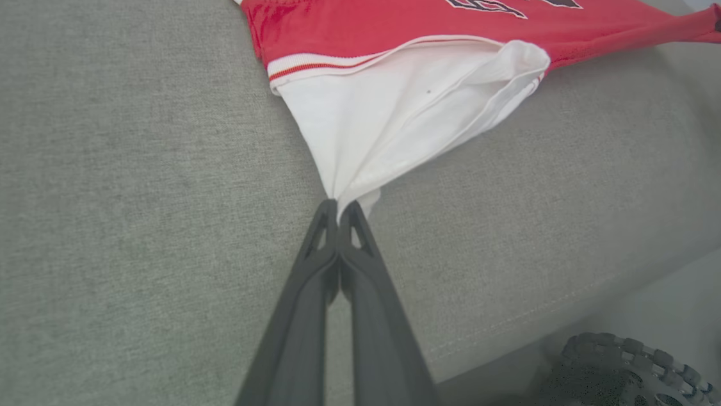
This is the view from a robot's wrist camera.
From the viewpoint of this photo, pixel <166, 313> is 6 inches away.
The distance from the camera to pixel <419, 25> is 9 inches.
The photo places pixel <227, 168> at a depth of 7 inches.
The camera sees pixel <453, 163> at a depth of 8 inches.
In camera coordinates, pixel <317, 147> has a depth of 6 inches.
